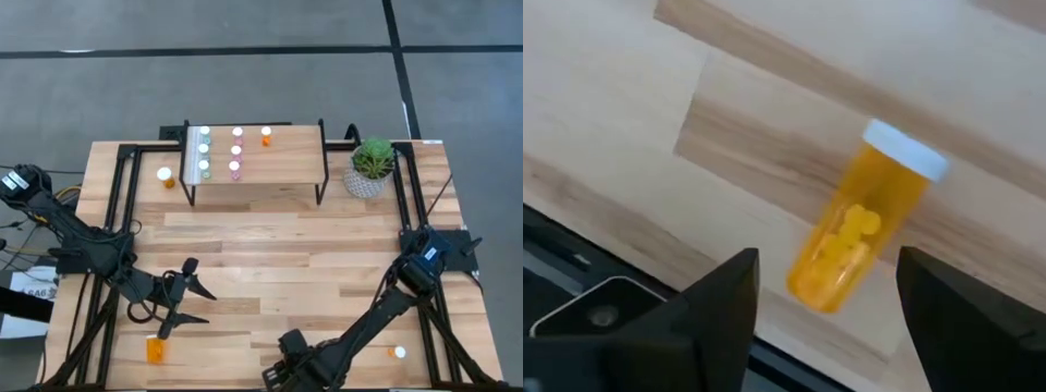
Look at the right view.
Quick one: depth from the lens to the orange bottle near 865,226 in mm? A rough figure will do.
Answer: 114
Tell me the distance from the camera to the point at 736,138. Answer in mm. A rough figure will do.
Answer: 135
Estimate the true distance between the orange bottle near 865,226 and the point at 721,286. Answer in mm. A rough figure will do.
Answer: 54
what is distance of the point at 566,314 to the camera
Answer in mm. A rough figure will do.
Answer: 125
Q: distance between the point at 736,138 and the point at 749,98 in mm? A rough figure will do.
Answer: 14
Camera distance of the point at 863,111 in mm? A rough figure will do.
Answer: 122
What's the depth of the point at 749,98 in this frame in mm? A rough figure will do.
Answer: 131
